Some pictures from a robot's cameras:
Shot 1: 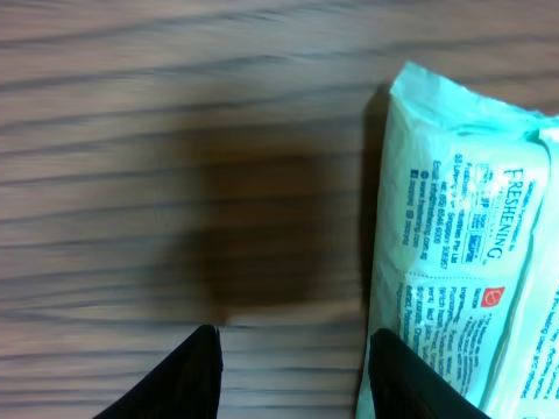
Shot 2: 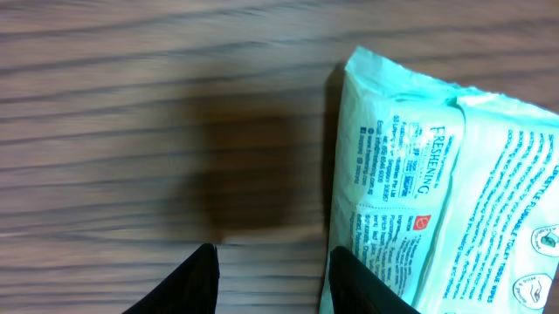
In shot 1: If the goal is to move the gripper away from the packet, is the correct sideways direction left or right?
left
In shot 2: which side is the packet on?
right
